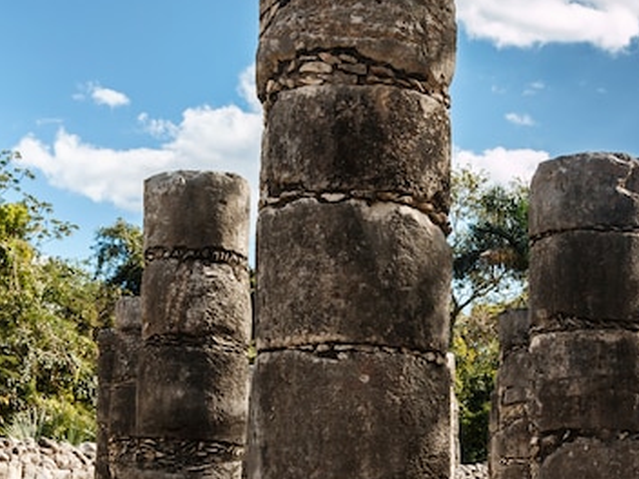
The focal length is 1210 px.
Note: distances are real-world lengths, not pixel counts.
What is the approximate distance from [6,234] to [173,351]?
19277 mm

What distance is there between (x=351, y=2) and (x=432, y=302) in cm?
155

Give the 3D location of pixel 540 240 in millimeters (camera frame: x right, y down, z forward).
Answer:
(1790, 6, 9733)

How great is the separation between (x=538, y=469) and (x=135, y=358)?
18.5 feet

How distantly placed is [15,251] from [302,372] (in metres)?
23.5

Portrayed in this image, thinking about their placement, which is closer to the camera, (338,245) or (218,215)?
(338,245)

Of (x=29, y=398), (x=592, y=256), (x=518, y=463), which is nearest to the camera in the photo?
(x=592, y=256)

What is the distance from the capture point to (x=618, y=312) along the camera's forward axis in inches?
362

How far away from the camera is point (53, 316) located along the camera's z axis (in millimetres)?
28420

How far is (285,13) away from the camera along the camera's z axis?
20.5 ft

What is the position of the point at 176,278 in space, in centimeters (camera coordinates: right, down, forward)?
(-125, 35, 1075)

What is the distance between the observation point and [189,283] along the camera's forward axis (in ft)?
35.2

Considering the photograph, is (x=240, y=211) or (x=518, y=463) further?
(x=518, y=463)

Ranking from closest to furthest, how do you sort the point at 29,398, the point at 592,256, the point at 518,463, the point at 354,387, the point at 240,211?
the point at 354,387 < the point at 592,256 < the point at 240,211 < the point at 518,463 < the point at 29,398

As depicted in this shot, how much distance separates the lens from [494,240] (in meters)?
39.9

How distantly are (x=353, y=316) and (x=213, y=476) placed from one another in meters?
5.08

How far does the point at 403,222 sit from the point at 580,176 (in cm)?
408

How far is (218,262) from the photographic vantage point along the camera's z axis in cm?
1088

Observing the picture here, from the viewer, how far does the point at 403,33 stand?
19.9 feet

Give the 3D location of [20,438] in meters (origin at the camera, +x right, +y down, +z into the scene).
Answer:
(-5.49, 3.66, 22.56)

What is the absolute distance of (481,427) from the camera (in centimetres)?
3637

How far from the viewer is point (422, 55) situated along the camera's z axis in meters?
6.13

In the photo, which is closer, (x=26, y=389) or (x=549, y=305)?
(x=549, y=305)
